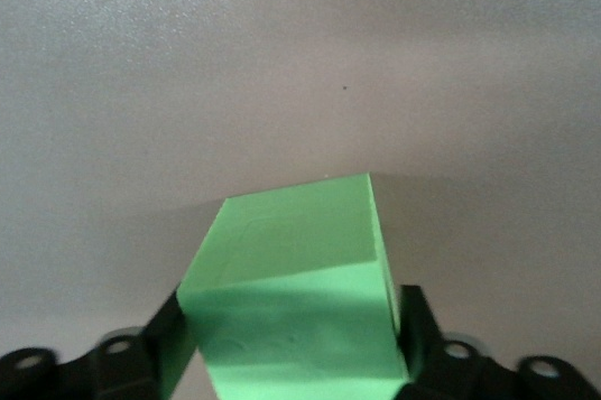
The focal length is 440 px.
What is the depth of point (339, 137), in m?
0.17
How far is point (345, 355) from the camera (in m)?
0.13
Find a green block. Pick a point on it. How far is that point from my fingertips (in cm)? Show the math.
Where the fingertips would meet: at (300, 313), depth ≈ 16.4 cm
Green block: at (285, 295), depth ≈ 12.3 cm
Ahead = object depth - fingertip depth = 12.3 - 16.4 = -4.1 cm
Right of the fingertips ≈ -0.2 cm
Down from the fingertips ≈ -2.1 cm
Total distance = √(ahead² + right² + down²) = √((-4.1)² + (-0.2)² + (-2.1)²) = 4.6 cm
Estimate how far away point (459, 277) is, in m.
0.19
